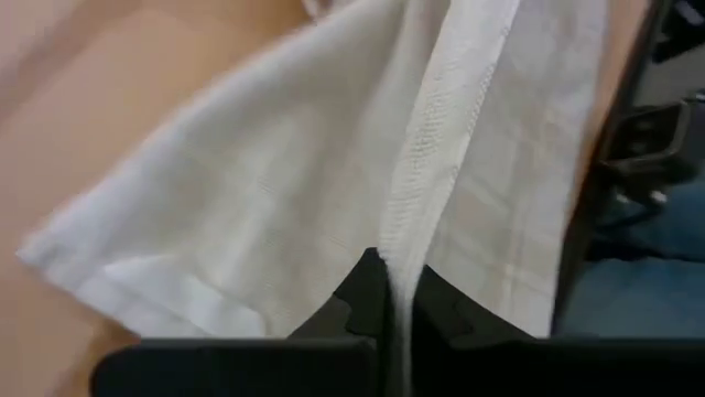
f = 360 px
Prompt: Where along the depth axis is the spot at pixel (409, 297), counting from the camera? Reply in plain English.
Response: The spot at pixel (409, 297) has a depth from the camera of 7.9 cm.

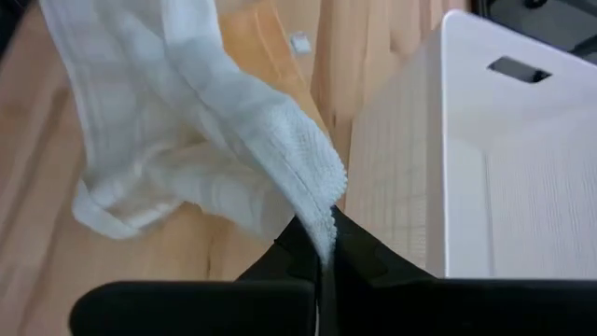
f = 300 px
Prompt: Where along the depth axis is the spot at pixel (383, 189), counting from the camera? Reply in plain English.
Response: The spot at pixel (383, 189) has a depth from the camera of 32.2 cm.

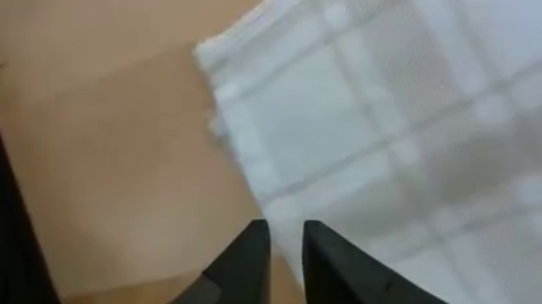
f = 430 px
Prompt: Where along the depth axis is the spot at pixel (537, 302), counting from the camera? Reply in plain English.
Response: The spot at pixel (537, 302) has a depth from the camera of 15.0 cm.

